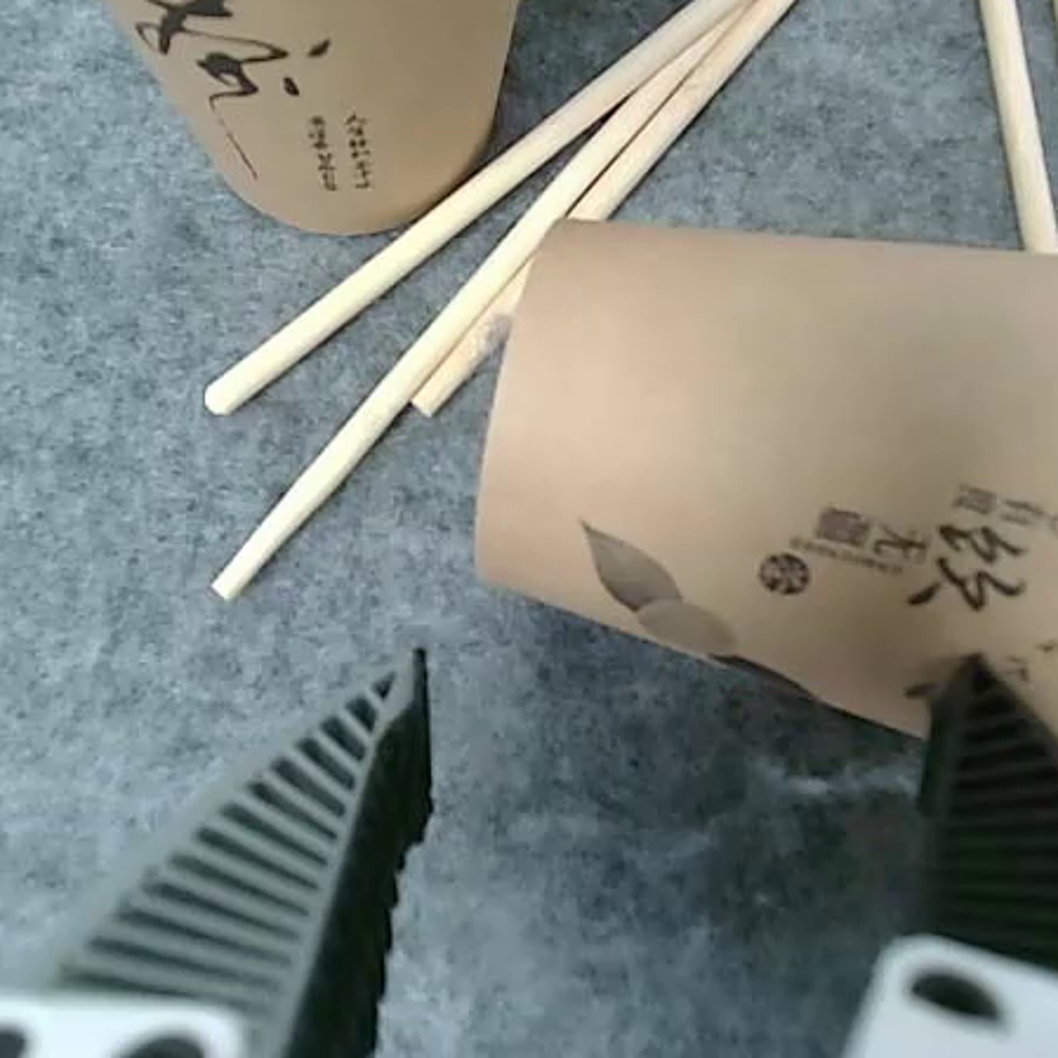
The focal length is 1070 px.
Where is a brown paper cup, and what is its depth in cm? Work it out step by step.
Pixel: (840, 467)
Edge pixels: (880, 720), (901, 247)
Size in the image = √((901 − 880)² + (720 − 247)²) = 473 px
Actual size ≈ 5.3 cm
Distance from the camera = focal length × actual size / size in the image = 1070 × 5.3 / 473 = 12.0 cm
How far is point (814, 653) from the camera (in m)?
0.12
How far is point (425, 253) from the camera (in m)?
0.17
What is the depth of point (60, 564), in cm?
16.2
